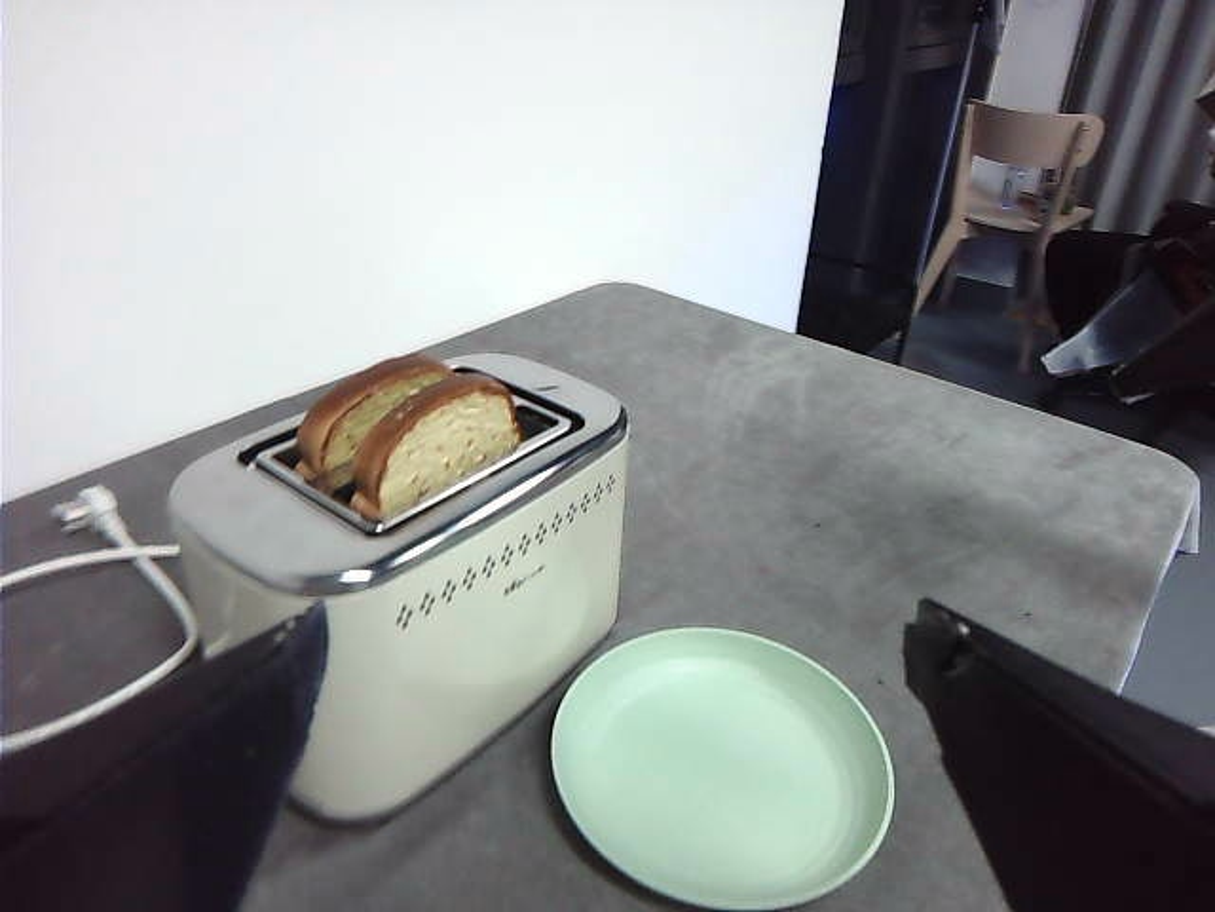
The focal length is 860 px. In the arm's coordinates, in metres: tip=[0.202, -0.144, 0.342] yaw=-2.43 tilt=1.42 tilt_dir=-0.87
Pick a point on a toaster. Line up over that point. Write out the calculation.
Toaster: at (458, 608)
Going straight down, the gripper lands: below the picture
Offset right in the picture ≈ -0.078 m
Offset up in the picture ≈ 0.246 m
Picture right, in the arm's axes = (cos(yaw), sin(yaw)) = (cos(-2.43), sin(-2.43)) = (-0.757, -0.653)
Picture up, in the arm's axes = (-sin(yaw), cos(yaw)) = (0.653, -0.757)
Move = offset right × picture right + offset up × picture up = -0.078 × (-0.757, -0.653) + 0.246 × (0.653, -0.757) = (0.220, -0.135) m
Target = tip + move = (0.202, -0.144) + (0.220, -0.135) = (0.422, -0.279) m
Length of the move = √(0.220² + (-0.135)²) = 0.258 m
Lined up to begin with (within 0.02 m)? 0.258 ≥ 0.02, so no
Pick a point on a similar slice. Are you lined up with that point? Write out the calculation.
Similar slice: at (363, 403)
Going straight down, the gripper lands: below the picture
Offset right in the picture ≈ -0.133 m
Offset up in the picture ≈ 0.307 m
Picture right, in the arm's axes = (cos(yaw), sin(yaw)) = (cos(-2.43), sin(-2.43)) = (-0.757, -0.653)
Picture up, in the arm's axes = (-sin(yaw), cos(yaw)) = (0.653, -0.757)
Move = offset right × picture right + offset up × picture up = -0.133 × (-0.757, -0.653) + 0.307 × (0.653, -0.757) = (0.301, -0.146) m
Target = tip + move = (0.202, -0.144) + (0.301, -0.146) = (0.503, -0.290) m
Length of the move = √(0.301² + (-0.146)²) = 0.335 m
Lined up (within 0.02 m)? 0.335 ≥ 0.02, so no
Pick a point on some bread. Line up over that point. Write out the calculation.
Bread: at (441, 443)
Going straight down, the gripper lands: below the picture
Offset right in the picture ≈ -0.089 m
Offset up in the picture ≈ 0.286 m
Picture right, in the arm's axes = (cos(yaw), sin(yaw)) = (cos(-2.43), sin(-2.43)) = (-0.757, -0.653)
Picture up, in the arm's axes = (-sin(yaw), cos(yaw)) = (0.653, -0.757)
Move = offset right × picture right + offset up × picture up = -0.089 × (-0.757, -0.653) + 0.286 × (0.653, -0.757) = (0.254, -0.158) m
Target = tip + move = (0.202, -0.144) + (0.254, -0.158) = (0.456, -0.302) m
Length of the move = √(0.254² + (-0.158)²) = 0.299 m
Lined up to begin with (within 0.02 m)? 0.299 ≥ 0.02, so no
